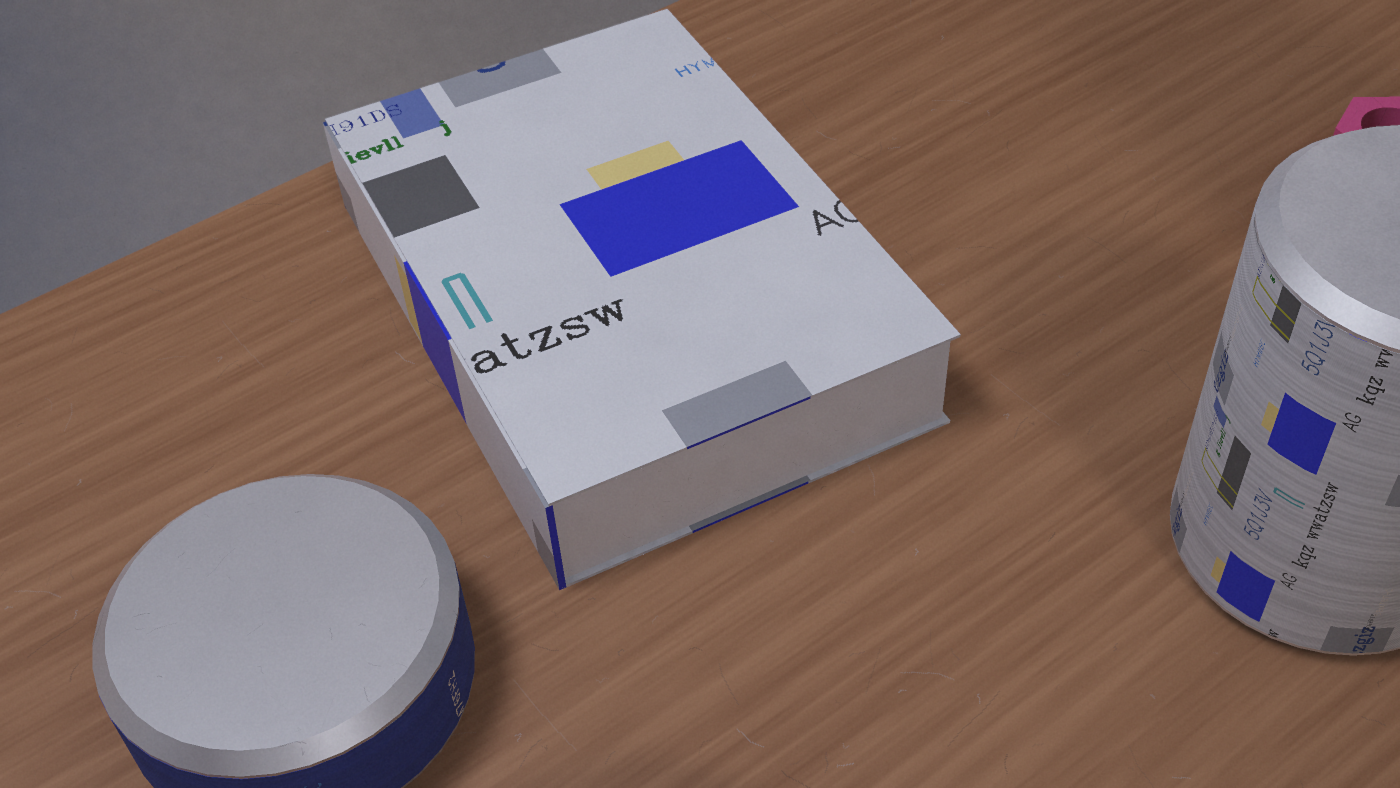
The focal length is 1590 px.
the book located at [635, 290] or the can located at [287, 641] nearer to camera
the can
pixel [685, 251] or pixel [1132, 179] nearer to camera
pixel [685, 251]
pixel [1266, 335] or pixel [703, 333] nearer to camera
pixel [1266, 335]
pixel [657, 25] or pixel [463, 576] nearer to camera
pixel [463, 576]
